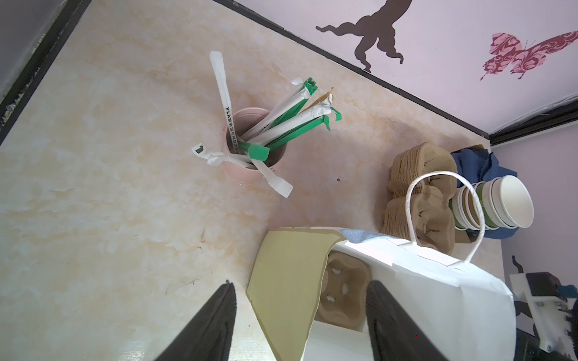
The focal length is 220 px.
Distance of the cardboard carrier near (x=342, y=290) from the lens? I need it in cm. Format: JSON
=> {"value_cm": 41.9}
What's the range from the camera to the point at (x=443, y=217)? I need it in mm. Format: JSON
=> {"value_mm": 428}
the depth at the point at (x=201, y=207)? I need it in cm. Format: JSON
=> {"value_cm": 38.9}
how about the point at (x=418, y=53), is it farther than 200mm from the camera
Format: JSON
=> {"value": true}
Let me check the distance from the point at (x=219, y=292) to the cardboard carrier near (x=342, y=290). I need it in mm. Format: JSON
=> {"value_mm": 387}
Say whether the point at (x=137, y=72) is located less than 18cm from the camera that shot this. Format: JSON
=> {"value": false}
